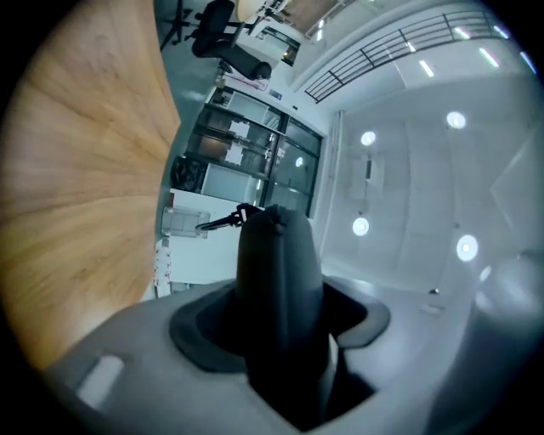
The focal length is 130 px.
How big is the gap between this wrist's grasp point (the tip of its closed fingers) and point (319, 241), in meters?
4.475

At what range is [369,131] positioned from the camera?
3.502 m

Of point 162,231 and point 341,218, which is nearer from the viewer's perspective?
point 162,231

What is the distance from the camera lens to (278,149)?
3.693 meters

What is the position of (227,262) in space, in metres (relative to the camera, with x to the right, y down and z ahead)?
(-1.274, 1.232, 3.050)

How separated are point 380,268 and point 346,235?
1.482 m

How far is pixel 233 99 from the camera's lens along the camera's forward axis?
295.0 cm

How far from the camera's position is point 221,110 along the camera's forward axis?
9.318 ft

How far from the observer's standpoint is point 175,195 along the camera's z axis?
94.11 inches

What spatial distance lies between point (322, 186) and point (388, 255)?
2.956 m

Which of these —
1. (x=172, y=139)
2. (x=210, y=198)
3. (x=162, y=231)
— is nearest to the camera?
(x=172, y=139)

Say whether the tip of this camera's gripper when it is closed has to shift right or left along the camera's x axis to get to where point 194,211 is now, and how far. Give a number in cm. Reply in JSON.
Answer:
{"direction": "left", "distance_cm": 184.7}

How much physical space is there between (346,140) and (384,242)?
397.8 centimetres

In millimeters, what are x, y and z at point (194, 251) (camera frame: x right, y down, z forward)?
(-1937, 844, 2635)

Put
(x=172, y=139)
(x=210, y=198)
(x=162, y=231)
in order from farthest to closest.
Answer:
1. (x=210, y=198)
2. (x=162, y=231)
3. (x=172, y=139)

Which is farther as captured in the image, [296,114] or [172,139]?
[296,114]

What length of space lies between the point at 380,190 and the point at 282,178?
3.075 metres

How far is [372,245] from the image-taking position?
3.179 meters

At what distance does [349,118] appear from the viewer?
3899 mm

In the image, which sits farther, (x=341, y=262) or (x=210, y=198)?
(x=341, y=262)

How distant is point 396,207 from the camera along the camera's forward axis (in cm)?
285.0

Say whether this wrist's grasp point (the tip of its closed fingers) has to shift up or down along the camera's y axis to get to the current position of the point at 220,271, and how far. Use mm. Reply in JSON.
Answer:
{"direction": "down", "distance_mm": 1403}

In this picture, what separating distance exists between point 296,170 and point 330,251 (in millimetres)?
3082

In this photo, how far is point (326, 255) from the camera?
419.1cm

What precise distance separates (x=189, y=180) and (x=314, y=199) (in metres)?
3.812

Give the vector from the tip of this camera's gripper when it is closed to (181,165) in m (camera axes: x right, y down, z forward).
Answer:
(-2.028, -1.110, 2.130)

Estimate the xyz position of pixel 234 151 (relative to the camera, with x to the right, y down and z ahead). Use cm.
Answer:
(-116.6, -173.1, 318.2)
